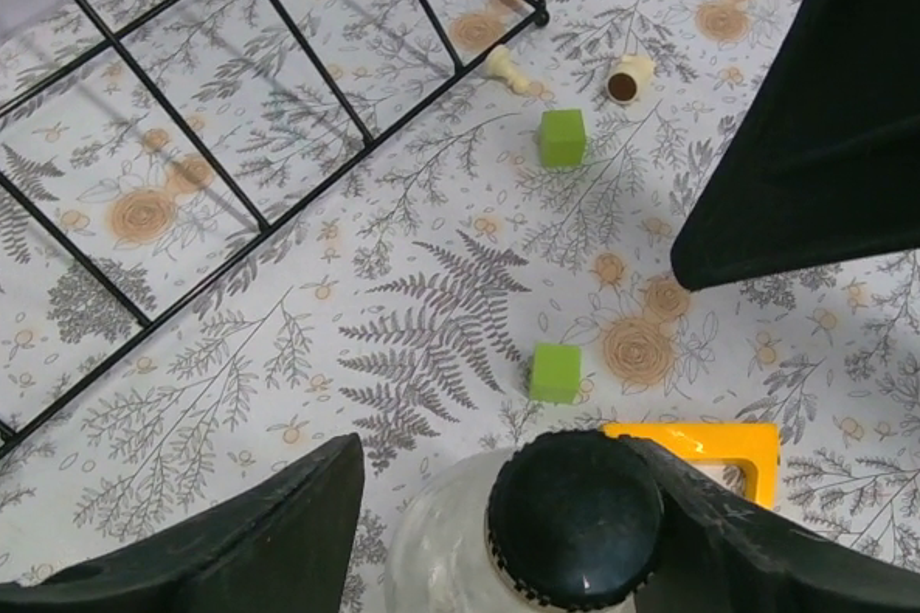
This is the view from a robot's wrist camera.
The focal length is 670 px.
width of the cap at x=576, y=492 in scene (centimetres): 2.9
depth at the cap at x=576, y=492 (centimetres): 10.6
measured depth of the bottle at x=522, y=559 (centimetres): 10.7
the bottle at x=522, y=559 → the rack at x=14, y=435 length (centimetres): 34.3
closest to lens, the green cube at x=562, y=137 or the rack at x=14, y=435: rack
